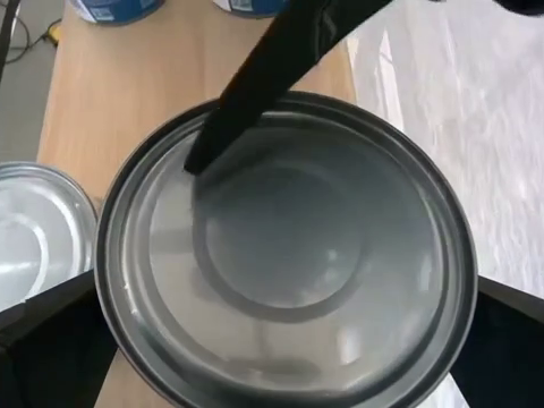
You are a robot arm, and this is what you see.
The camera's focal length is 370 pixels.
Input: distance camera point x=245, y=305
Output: Estimated at 3.1 inches.
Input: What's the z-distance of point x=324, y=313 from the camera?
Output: It's about 3.1 inches away.
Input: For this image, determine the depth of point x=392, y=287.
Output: The depth is 3.2 inches.
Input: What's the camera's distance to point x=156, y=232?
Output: Looks like 3.2 inches.
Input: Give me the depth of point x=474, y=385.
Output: About 3.4 inches.
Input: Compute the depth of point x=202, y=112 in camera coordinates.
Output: Looks like 3.7 inches.
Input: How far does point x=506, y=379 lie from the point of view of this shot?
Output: Maybe 3.0 inches.
